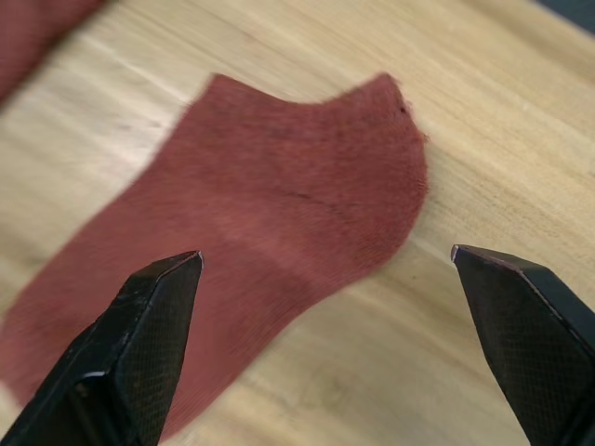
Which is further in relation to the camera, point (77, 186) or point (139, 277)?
point (77, 186)

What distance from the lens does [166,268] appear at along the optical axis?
0.08m

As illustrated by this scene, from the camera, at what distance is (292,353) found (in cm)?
14.4

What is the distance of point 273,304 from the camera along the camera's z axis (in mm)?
140

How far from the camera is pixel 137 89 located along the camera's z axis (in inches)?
5.65

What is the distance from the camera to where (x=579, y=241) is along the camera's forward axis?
0.468 feet

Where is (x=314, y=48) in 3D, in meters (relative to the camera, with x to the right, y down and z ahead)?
(0.006, -0.067, 0.142)

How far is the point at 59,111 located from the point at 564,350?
17.8 cm

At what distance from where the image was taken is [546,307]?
6.6 centimetres

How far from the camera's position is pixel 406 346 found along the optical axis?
0.471 feet

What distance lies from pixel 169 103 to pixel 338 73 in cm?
6.8

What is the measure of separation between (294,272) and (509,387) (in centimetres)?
8.0

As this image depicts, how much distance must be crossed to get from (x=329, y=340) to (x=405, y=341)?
0.03 metres

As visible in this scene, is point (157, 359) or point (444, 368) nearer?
point (157, 359)

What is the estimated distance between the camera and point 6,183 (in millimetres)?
145

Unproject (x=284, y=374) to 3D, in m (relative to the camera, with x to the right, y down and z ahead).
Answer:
(-0.006, 0.062, 0.144)

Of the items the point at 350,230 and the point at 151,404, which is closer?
the point at 151,404

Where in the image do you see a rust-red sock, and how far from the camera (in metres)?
(252, 231), 0.137 metres
